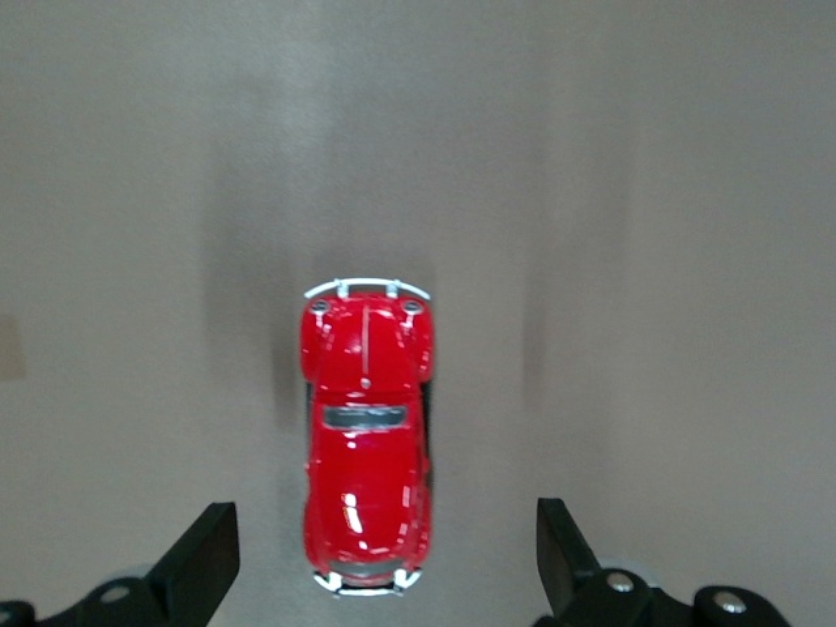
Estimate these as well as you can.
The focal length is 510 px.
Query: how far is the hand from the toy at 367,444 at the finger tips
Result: Around 23mm to the toy at 367,444.
